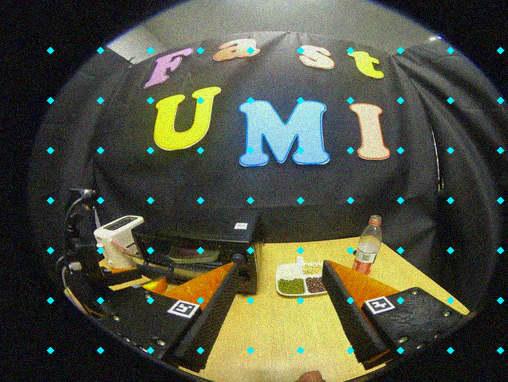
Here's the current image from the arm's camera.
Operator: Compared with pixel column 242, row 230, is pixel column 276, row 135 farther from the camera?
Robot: Yes.
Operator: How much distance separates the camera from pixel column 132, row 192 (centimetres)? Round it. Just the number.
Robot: 70
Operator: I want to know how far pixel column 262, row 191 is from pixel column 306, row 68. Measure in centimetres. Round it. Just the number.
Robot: 67
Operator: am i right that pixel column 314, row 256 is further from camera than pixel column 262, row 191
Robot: No.
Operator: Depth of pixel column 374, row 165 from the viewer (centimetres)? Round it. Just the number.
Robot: 56
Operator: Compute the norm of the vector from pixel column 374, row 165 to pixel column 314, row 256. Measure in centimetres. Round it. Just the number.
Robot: 48
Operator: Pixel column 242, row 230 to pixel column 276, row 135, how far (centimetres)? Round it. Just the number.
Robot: 41
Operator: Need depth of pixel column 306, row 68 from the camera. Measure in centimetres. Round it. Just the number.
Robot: 55
